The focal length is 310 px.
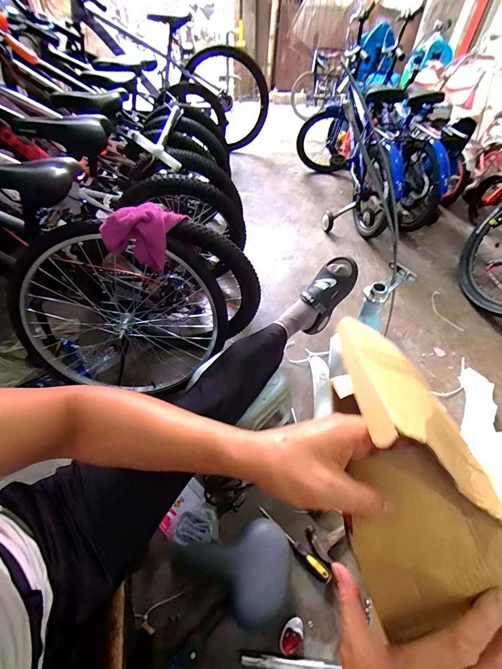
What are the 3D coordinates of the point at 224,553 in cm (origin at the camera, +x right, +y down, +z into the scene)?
(-5.8, 48.8, 68.9)

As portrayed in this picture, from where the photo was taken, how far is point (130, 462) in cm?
33.5

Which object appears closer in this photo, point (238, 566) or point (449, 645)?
point (449, 645)

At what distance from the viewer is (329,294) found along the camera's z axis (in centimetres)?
90.7

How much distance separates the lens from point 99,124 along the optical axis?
88.6 centimetres

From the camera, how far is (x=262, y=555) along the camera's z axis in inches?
26.74

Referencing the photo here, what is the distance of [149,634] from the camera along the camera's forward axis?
2.196ft

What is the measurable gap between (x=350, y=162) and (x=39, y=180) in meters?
1.68

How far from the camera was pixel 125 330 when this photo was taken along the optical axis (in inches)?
33.55

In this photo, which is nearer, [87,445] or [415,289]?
[87,445]

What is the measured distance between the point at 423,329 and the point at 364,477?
1238 millimetres

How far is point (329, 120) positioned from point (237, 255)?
1837mm

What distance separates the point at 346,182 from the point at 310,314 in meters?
1.69

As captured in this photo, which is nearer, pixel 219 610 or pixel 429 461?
pixel 429 461

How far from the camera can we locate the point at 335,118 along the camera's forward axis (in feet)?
6.83

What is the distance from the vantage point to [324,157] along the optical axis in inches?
92.30

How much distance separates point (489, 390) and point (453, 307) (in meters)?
0.46

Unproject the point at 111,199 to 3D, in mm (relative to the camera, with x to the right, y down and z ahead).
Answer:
(-480, -462, 1061)

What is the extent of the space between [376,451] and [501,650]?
0.537 feet

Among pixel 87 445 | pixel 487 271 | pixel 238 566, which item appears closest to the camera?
pixel 87 445

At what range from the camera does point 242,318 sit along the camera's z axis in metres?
1.02

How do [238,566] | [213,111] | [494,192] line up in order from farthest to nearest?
[213,111], [494,192], [238,566]

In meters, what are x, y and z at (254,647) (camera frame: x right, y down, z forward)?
(0.007, 0.667, 0.660)
